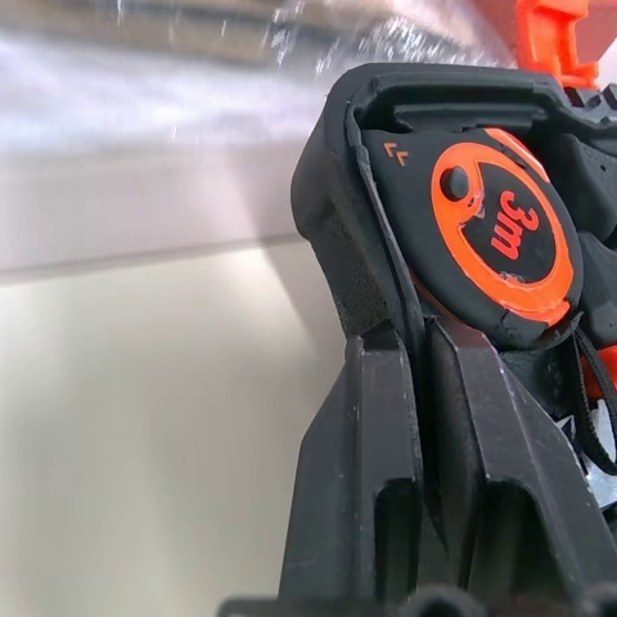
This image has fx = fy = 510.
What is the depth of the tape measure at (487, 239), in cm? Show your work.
Real size ~ 5.4 cm
Edges: (444, 131), (530, 345)
Size in the image = sqrt((530 - 444)**2 + (345 - 131)**2) = 231 px
Distance from the camera = focal length * real size / size in the image = 510 * 5.4 / 231 = 11.9 cm
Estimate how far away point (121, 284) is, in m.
0.141
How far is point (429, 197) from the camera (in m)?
0.108
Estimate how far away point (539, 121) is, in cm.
15.4
